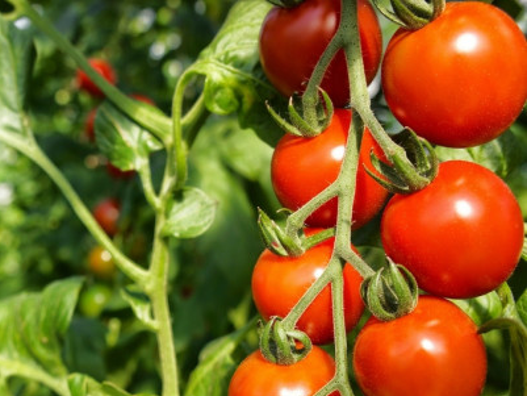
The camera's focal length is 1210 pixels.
Q: The ripe red tomato at pixel (456, 232): less than 120 mm from camera? Yes or no?
A: no
Q: The tomato calyx at pixel (406, 165): less than 400 mm from camera? Yes or no?
A: yes
Q: The surface at (323, 317): less than 190 mm from camera? Yes or no?
A: no
